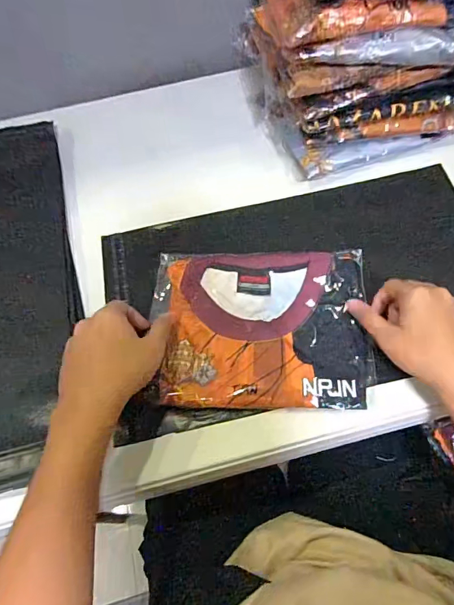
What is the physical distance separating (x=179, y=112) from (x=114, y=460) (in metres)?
0.495

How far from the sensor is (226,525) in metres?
0.491

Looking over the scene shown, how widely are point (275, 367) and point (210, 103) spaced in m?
0.429

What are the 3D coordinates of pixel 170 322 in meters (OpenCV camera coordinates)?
(-0.062, 0.025, 0.481)

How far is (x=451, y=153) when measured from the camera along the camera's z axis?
559 mm

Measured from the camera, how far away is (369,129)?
1.807 ft

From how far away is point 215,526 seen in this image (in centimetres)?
49.1

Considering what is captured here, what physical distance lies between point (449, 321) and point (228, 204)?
12.66 inches

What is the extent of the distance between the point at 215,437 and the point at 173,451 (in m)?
0.045

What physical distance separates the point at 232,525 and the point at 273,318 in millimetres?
259

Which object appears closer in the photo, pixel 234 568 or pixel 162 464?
pixel 162 464

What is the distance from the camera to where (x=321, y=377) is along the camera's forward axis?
16.59 inches

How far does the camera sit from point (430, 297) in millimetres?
394

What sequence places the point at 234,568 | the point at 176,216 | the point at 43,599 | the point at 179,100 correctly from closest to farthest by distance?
the point at 43,599
the point at 234,568
the point at 176,216
the point at 179,100

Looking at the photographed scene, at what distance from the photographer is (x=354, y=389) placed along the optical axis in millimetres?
414

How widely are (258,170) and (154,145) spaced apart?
0.156m

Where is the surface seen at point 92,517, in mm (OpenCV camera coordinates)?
(-116, 188, 364)

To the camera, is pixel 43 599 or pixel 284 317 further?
pixel 284 317

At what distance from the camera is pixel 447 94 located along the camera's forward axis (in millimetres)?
538

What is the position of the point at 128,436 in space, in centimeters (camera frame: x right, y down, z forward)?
(-10.0, 14.0, 43.6)

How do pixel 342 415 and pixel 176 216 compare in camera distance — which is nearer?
pixel 342 415

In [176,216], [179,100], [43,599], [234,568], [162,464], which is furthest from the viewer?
[179,100]

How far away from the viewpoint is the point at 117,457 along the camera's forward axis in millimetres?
432
